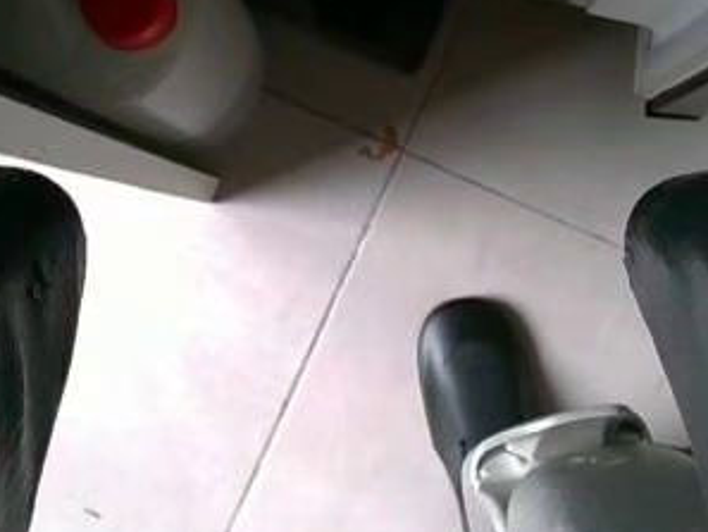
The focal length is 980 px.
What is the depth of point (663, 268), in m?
0.094
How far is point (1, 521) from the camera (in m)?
0.076
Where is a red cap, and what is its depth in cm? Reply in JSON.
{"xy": [129, 3], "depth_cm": 43.3}
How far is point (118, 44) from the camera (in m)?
0.434
